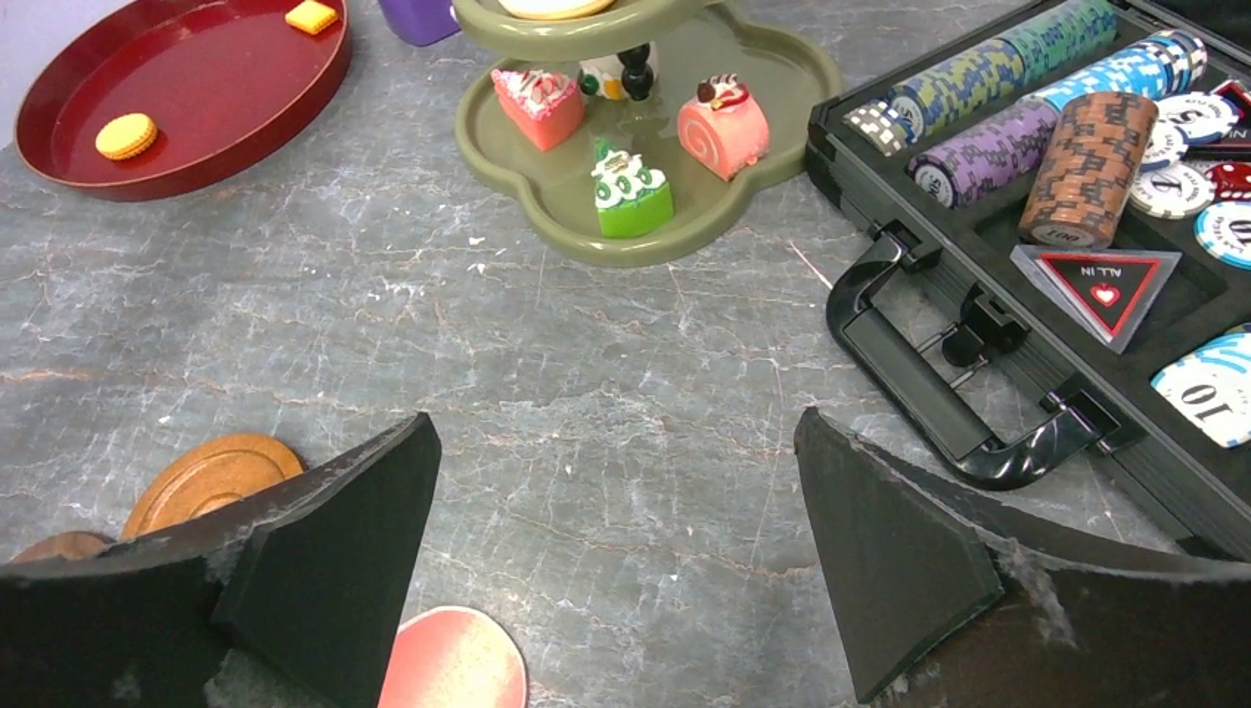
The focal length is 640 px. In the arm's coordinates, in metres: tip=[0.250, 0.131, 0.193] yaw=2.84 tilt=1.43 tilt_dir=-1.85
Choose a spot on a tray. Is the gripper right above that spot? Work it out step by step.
Tray: at (792, 77)
Where the gripper would land: (673, 587)
Error right in the image ≈ 0.102 m
Error up in the image ≈ 0.354 m
Image right, in the arm's axes = (cos(yaw), sin(yaw)) = (cos(2.84), sin(2.84)) = (-0.955, 0.297)
Image up, in the arm's axes = (-sin(yaw), cos(yaw)) = (-0.297, -0.955)
Move = error right * image right + error up * image up = 0.102 * (-0.955, 0.297) + 0.354 * (-0.297, -0.955) = (-0.203, -0.308) m
New position = tip + move = (0.250, 0.131) + (-0.203, -0.308) = (0.047, -0.177) m
Distance to move = sqrt((-0.203)^2 + (-0.308)^2) = 0.369 m
Lined up (within 0.02 m)? 0.369 >= 0.02, so no
